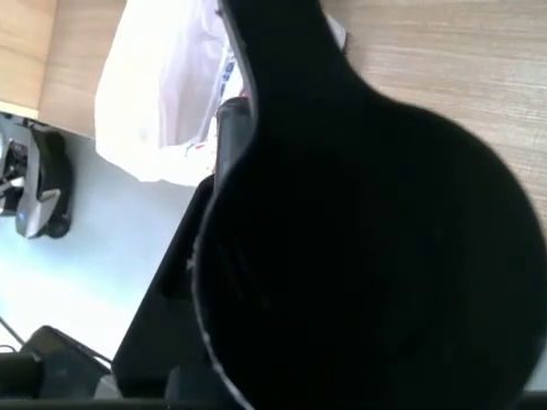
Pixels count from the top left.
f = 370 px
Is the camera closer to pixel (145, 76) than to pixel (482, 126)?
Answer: no
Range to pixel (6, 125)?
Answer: 2.002 m
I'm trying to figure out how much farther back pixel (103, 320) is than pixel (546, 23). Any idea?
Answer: 1.378 m
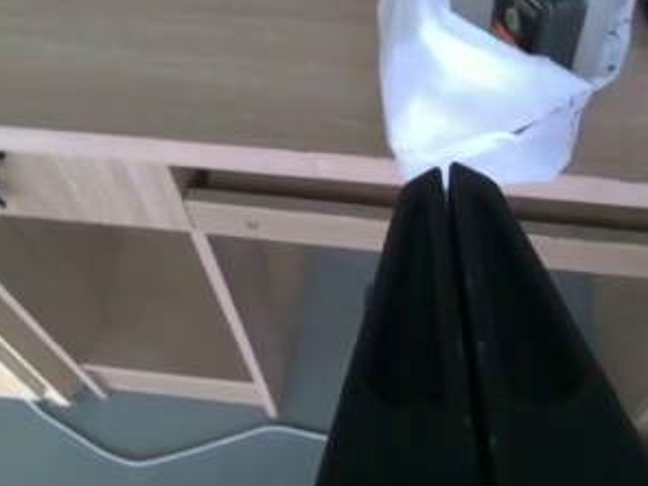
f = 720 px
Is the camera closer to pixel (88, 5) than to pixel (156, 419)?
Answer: yes
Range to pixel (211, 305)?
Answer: 1.120 m
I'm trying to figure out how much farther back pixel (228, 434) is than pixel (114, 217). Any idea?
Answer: 0.498 m
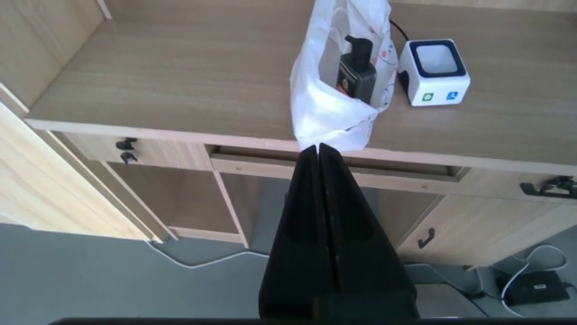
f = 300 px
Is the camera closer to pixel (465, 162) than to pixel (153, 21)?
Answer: yes
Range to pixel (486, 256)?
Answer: 0.910 m
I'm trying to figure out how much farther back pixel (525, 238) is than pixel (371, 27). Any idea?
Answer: 0.176 m
